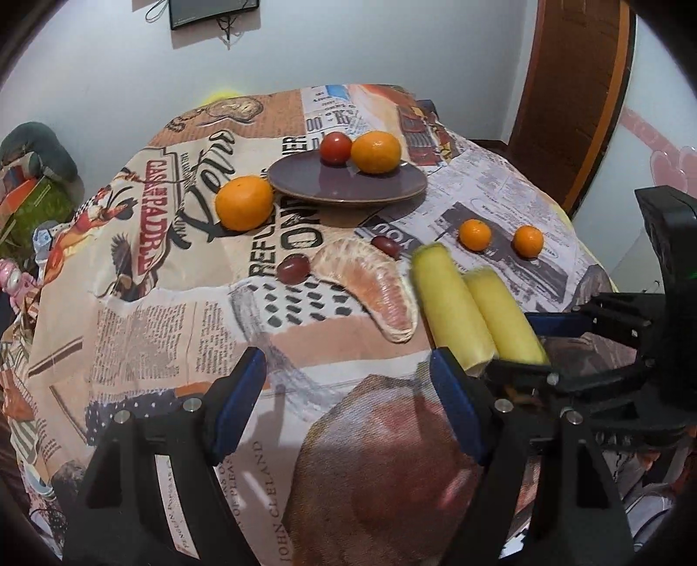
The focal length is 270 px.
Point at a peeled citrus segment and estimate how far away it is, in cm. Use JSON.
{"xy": [370, 288], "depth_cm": 20.0}
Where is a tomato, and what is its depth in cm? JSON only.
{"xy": [336, 148], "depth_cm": 33.0}
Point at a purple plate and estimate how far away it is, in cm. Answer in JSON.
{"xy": [335, 185], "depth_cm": 31.0}
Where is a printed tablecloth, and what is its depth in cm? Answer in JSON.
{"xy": [174, 331], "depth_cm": 17.3}
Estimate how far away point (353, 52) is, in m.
1.01
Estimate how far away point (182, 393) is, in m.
0.14
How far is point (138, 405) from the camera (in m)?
0.13
